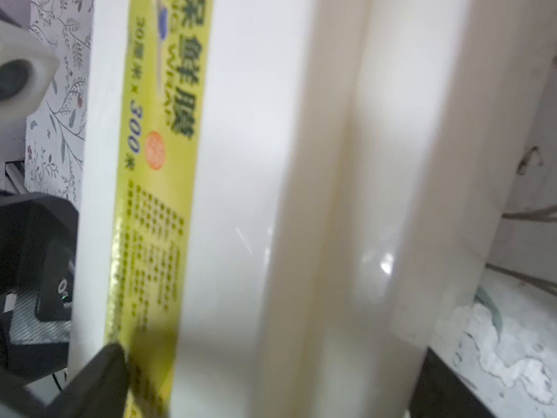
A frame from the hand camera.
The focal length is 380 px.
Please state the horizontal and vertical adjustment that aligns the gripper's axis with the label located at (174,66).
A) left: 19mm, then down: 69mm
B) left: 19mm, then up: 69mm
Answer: B
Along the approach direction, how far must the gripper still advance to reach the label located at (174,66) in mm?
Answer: 10mm
